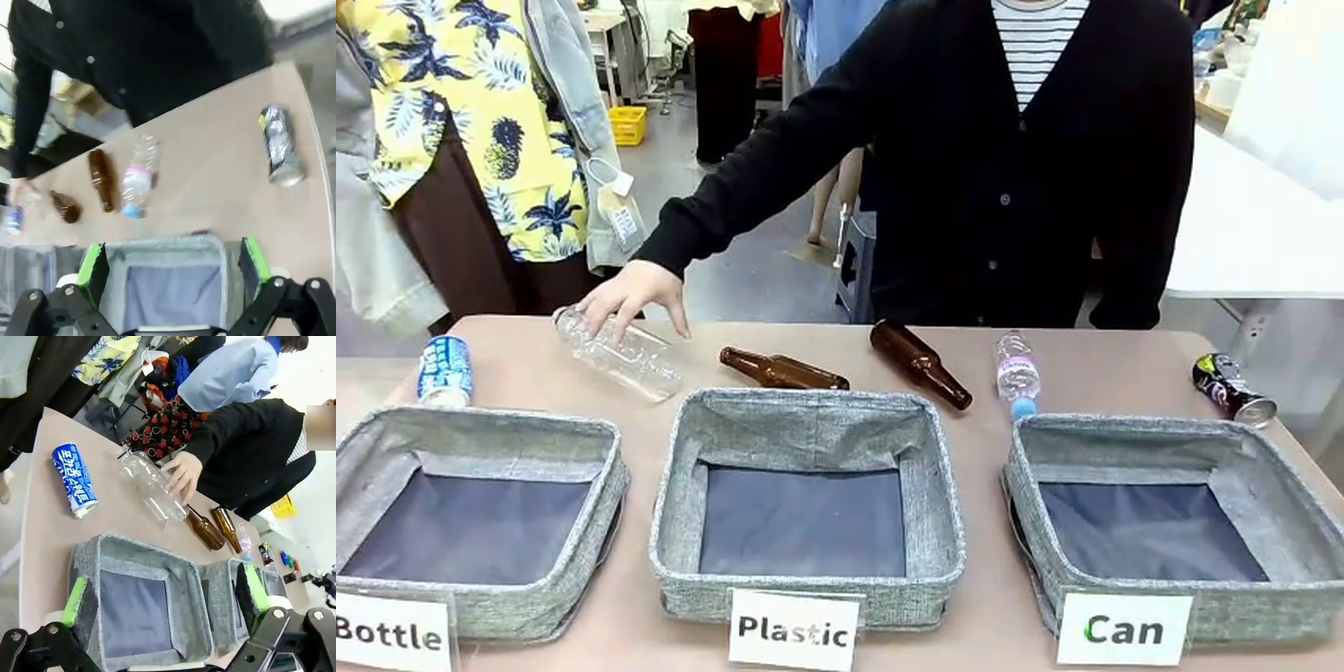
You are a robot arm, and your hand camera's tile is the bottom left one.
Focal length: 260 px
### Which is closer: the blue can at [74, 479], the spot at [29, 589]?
The spot at [29, 589]

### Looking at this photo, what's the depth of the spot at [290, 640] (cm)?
Roughly 9.0 cm

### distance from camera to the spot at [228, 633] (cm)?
Roughly 54.8 cm

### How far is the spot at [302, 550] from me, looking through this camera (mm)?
Roughly 2593 mm

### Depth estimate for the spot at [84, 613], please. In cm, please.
Roughly 11.1 cm

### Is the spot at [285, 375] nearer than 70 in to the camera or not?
No

